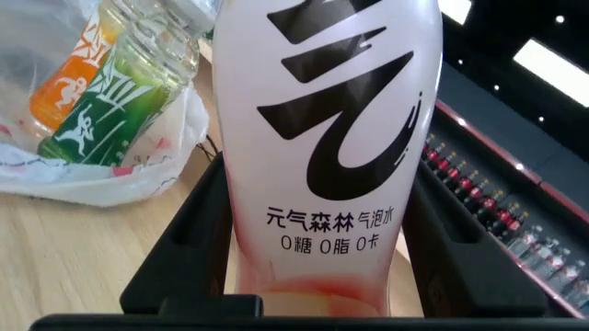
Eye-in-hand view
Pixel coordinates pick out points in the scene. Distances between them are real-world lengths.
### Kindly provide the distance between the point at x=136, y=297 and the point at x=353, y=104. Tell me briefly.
Straight line: 6.2 cm.

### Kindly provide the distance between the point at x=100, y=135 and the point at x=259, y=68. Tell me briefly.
Straight line: 24.9 cm.

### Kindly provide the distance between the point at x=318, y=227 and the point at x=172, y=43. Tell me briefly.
Straight line: 22.9 cm.

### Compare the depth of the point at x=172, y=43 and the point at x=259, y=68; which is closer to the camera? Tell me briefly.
The point at x=259, y=68 is nearer.

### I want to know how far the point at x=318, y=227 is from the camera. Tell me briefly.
I'd say 8.0 cm.

